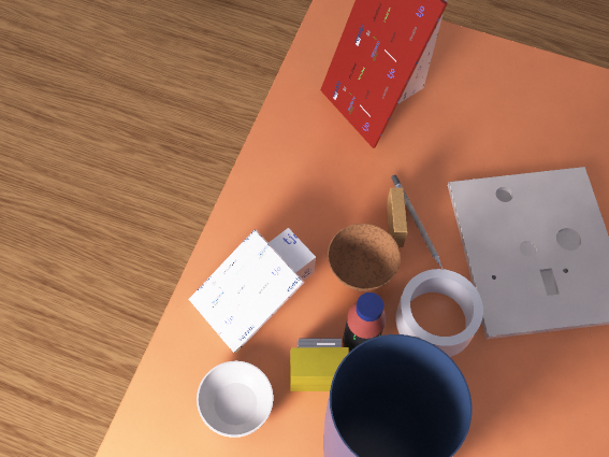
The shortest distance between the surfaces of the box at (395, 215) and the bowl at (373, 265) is 0.007 m.
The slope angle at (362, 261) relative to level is 0°.
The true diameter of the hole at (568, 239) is 0.032 m.
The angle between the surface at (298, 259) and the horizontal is 0°.
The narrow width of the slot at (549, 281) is 0.016 m.
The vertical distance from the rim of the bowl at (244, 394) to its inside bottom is 0.025 m.
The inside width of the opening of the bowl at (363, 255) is 0.087 m.
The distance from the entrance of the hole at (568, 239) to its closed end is 0.006 m.
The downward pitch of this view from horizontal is 63°.
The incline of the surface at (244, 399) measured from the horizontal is 0°.
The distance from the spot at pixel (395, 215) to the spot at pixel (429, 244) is 0.065 m.
